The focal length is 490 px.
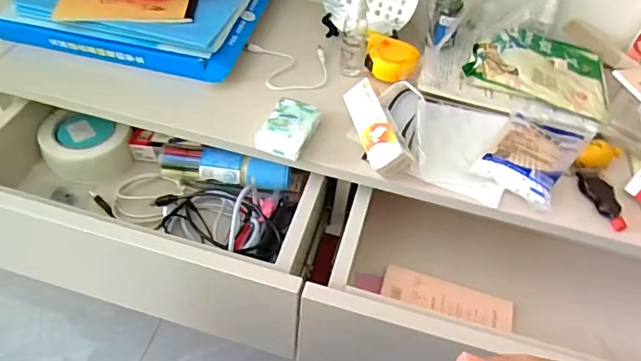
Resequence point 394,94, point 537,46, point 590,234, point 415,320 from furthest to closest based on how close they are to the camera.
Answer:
point 537,46 → point 394,94 → point 590,234 → point 415,320

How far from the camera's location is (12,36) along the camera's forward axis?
0.69 m

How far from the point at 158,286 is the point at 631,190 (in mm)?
606

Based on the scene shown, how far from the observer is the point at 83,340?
0.90 metres

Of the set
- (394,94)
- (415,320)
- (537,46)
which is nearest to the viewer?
(415,320)

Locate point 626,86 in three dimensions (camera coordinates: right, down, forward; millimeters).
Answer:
(427, -131, 687)

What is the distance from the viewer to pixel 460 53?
2.411 ft

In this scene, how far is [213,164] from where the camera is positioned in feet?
2.25

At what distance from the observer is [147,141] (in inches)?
29.17

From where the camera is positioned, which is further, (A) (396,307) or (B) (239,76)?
(B) (239,76)

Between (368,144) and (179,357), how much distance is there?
529 mm

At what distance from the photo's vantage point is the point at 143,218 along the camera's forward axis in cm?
71.1

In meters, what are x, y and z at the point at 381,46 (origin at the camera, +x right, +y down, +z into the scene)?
(0.088, -0.192, 0.706)

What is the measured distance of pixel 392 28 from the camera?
0.73 metres

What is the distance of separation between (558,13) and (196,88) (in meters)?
0.55

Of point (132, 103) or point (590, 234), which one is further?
point (132, 103)

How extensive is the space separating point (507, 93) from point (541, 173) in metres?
0.16

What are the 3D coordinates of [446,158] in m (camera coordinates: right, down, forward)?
(0.156, -0.028, 0.610)

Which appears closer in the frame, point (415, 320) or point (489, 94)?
point (415, 320)

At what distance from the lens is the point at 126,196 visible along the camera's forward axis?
70.3 cm

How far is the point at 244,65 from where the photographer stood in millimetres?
714

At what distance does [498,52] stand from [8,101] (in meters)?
0.72

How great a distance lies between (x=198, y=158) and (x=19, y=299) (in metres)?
0.55
